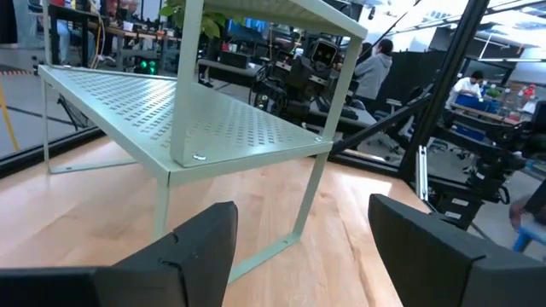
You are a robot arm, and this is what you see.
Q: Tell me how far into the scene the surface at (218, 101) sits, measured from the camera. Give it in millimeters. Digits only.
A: 425
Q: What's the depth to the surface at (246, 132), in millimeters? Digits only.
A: 306
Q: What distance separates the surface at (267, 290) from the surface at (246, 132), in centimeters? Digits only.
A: 18
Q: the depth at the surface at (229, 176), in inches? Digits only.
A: 22
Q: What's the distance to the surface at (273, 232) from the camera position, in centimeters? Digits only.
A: 42
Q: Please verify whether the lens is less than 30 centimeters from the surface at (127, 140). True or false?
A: True.
